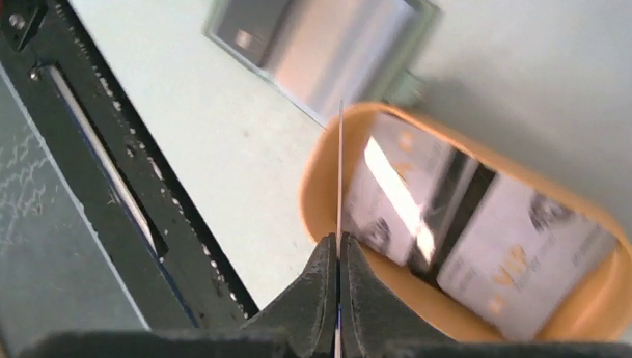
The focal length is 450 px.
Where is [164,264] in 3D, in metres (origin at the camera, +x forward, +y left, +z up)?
(0.427, 0.142, -0.081)

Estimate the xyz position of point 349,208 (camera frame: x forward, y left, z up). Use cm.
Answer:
(30.2, -2.3, -2.0)

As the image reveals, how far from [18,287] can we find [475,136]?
1.907 feet

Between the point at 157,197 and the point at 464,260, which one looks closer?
the point at 464,260

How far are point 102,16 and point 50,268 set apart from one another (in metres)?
0.291

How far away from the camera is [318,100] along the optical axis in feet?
1.005

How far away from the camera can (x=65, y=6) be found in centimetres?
46.3

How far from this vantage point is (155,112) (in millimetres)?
412

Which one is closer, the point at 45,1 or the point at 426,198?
the point at 426,198

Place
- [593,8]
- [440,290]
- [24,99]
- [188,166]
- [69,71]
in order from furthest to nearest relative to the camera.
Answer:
[24,99], [69,71], [188,166], [440,290], [593,8]

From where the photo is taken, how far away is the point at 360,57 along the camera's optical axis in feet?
0.939

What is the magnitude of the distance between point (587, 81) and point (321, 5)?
168 millimetres

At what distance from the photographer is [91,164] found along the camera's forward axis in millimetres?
460

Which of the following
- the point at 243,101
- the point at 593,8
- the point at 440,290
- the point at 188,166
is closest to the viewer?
the point at 593,8

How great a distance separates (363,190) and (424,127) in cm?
7.1

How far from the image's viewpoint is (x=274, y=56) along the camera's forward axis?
32.2cm

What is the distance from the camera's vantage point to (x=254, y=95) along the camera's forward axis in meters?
0.351

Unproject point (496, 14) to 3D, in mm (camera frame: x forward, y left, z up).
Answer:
(254, -104, 95)

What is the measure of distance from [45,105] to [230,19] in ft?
0.889

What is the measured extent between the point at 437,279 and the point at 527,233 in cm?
6.2

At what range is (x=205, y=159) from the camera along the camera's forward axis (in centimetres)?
38.6

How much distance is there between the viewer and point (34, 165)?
51.5 centimetres

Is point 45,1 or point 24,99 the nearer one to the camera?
point 45,1
